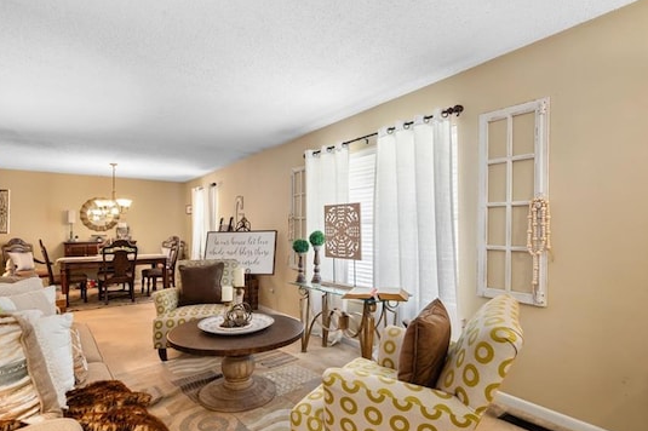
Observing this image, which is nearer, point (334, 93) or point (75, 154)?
point (334, 93)

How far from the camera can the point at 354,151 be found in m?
3.80

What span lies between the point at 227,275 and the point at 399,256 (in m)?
1.96

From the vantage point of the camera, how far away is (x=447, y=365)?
153 cm

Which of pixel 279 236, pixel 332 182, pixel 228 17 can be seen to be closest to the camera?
pixel 228 17

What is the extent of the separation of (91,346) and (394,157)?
107 inches

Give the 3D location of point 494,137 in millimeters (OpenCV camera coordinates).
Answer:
(1199, -545, 2584)

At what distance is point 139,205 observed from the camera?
822cm

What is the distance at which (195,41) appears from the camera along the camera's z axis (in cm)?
239

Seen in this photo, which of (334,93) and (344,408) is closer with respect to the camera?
(344,408)

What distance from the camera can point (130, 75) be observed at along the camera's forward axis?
288 cm

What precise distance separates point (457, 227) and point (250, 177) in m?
3.78

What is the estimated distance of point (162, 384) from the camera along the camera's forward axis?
9.17ft

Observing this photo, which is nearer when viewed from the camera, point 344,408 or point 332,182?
point 344,408

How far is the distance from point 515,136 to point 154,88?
2881 mm

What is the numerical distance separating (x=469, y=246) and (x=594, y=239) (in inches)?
30.7

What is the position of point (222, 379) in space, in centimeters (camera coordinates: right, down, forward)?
(-81, 131, 283)

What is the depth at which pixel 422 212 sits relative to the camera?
9.60 feet

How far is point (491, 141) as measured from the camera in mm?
2605

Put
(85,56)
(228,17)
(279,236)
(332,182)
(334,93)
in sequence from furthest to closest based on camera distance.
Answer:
1. (279,236)
2. (332,182)
3. (334,93)
4. (85,56)
5. (228,17)

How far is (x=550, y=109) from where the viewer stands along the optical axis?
2304mm

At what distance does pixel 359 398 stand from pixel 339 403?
0.09 meters

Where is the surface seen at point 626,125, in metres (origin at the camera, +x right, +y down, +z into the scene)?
(1.66, -0.49, 2.02)
